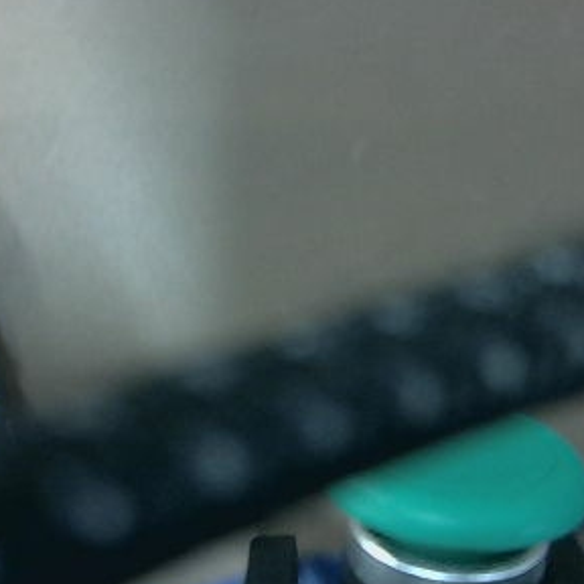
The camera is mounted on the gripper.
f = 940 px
- true width of the green button located at 503,487 (inches): 0.7
- the green button located at 503,487 observed depth (inches): 5.1
- length of the green button located at 503,487 (inches): 1.2
